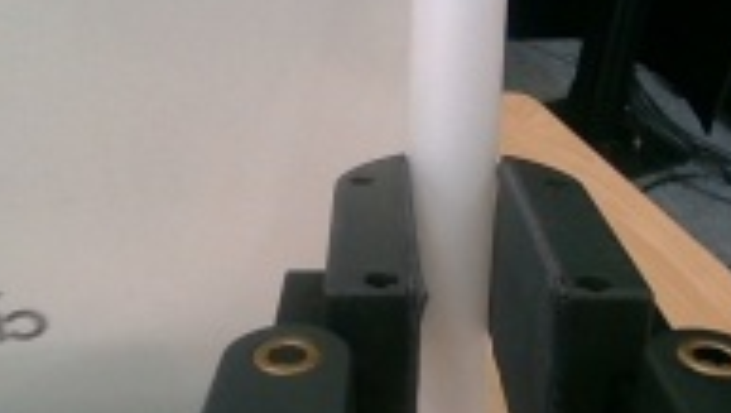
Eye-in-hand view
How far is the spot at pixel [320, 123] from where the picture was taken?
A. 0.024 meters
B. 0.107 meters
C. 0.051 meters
B.
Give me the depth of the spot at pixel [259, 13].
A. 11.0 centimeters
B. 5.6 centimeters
A.
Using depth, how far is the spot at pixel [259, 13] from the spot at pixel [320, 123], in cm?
1.7 centimeters.
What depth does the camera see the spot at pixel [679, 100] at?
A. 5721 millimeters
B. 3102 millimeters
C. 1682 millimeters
C.
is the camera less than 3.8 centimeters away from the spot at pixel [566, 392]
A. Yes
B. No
B.
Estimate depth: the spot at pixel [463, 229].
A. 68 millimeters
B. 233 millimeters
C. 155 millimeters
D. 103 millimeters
D.
